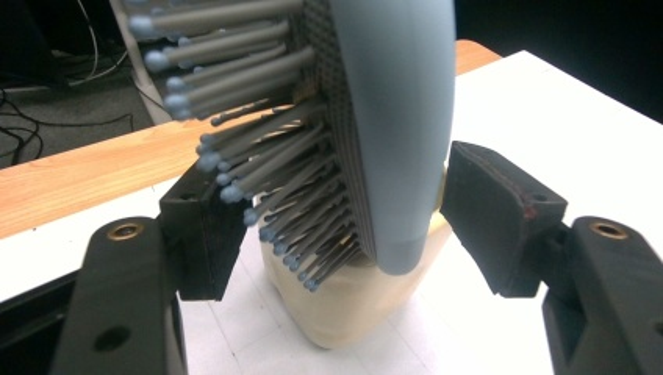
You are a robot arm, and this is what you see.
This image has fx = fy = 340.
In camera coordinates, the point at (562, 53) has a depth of 59.6 centimetres.
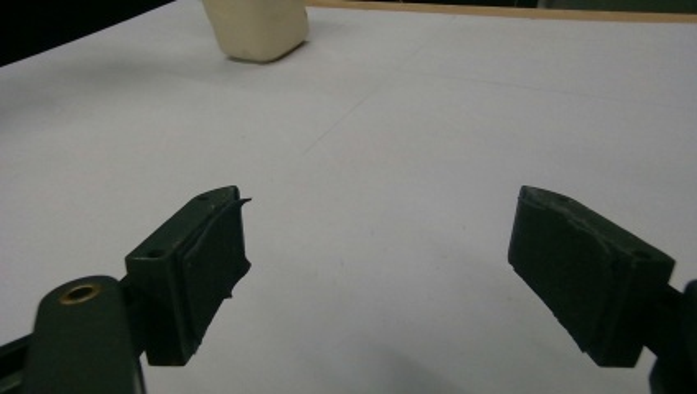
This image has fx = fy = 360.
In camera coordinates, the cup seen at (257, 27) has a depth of 33.2 centimetres.
